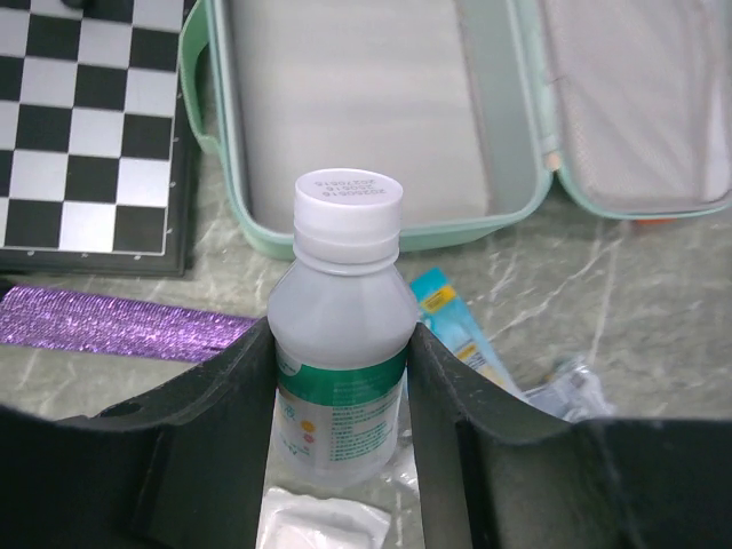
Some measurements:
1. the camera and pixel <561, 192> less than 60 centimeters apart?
yes
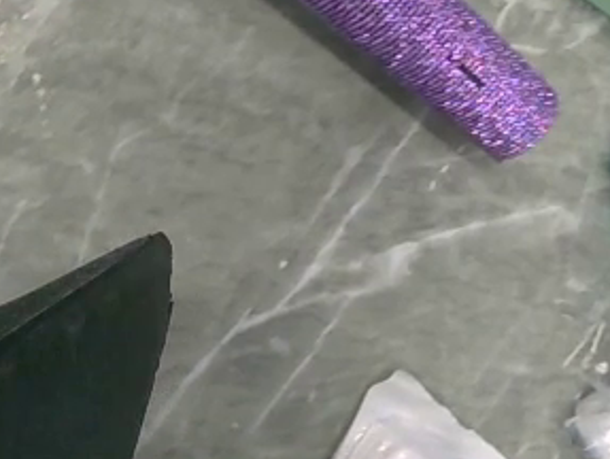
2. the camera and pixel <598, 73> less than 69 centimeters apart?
yes
